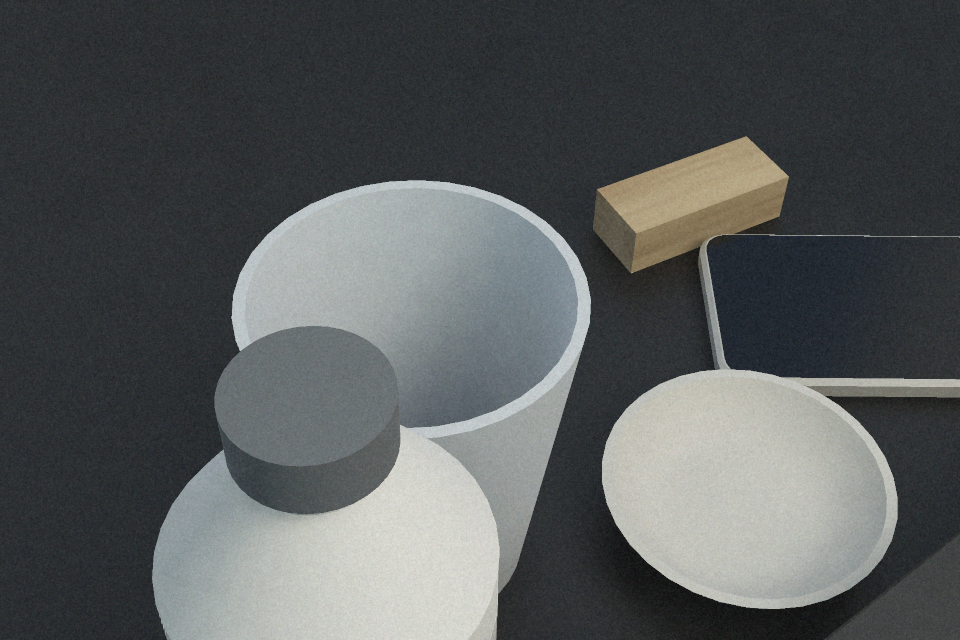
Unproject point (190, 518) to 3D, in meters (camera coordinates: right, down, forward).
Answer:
(-0.052, 0.036, 0.236)

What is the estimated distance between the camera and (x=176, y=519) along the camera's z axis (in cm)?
24.4

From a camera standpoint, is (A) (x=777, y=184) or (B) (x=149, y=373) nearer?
(B) (x=149, y=373)

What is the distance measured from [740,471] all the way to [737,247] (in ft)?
0.306

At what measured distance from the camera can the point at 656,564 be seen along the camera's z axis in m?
0.350

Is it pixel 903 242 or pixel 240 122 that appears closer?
pixel 903 242

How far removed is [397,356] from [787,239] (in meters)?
0.161

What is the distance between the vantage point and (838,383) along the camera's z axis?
16.13 inches

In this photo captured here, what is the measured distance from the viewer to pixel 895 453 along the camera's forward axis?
40.0cm

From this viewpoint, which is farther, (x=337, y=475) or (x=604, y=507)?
(x=604, y=507)

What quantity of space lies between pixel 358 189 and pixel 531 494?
8.9cm

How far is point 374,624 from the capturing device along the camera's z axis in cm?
22.4

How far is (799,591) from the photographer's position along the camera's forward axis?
35.3cm

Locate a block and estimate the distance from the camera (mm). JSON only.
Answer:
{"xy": [688, 203], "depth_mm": 449}

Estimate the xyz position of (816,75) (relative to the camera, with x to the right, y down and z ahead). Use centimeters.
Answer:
(13.7, -10.0, 53.2)

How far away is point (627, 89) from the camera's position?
52.4 cm

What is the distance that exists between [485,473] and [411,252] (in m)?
0.074

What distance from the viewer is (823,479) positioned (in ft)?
1.266
